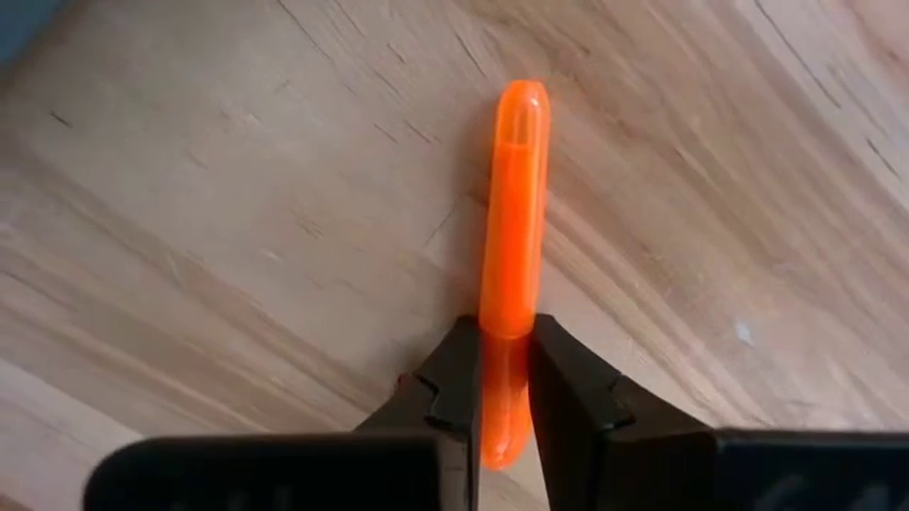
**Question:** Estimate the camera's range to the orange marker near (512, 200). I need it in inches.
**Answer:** 3.4 in

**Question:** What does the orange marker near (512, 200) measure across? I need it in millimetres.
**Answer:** 12 mm

